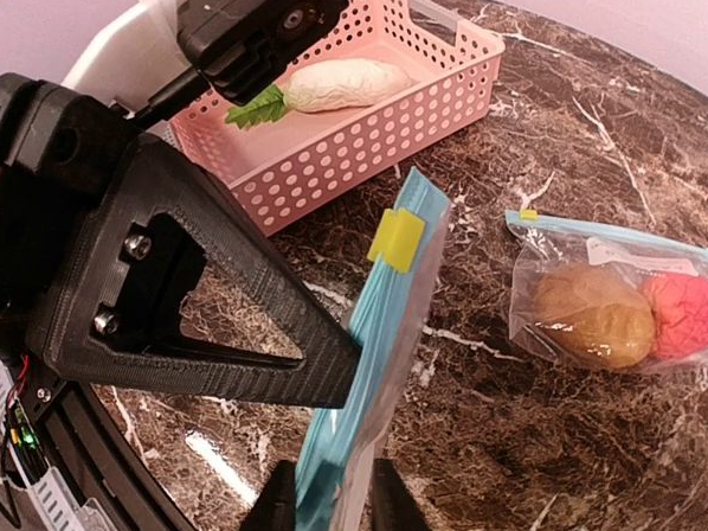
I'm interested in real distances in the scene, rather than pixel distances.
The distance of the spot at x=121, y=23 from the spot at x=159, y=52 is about 1.5 centimetres.
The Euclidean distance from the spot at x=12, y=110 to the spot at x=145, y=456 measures 28.6 centimetres.
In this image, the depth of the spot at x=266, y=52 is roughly 11.0 centimetres.
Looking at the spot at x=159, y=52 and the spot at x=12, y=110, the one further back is the spot at x=159, y=52.
